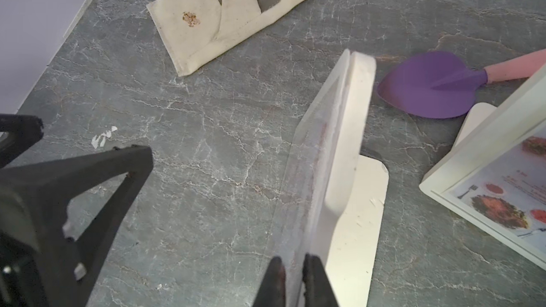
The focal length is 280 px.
### Would you disagree or agree that, from the camera's view, the pink handle is not on the gripper's right?
a: disagree b: agree
a

### Relative to the pink handle, is the camera's pointing error a rightward one?
a: yes b: no
b

